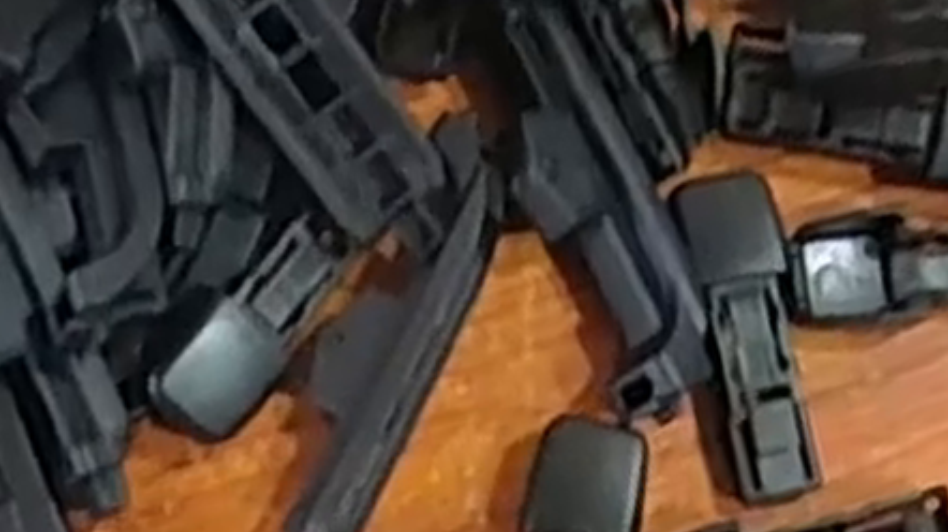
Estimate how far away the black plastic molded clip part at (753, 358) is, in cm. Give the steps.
Endpoints: (715, 174), (791, 499)
Real span ≈ 5.3 cm
Span in the image = √((791 - 715)² + (499 - 174)²) = 334 px
Focal length ≈ 1680 px
Distance from the camera = focal length · real span / span in the image = 1680 · 5.3 / 334 = 26.7 cm
